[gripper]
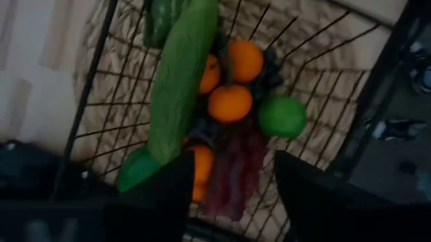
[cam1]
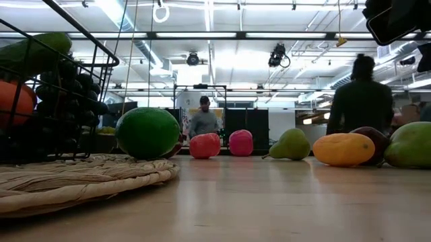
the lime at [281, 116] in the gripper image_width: 5.0 centimetres
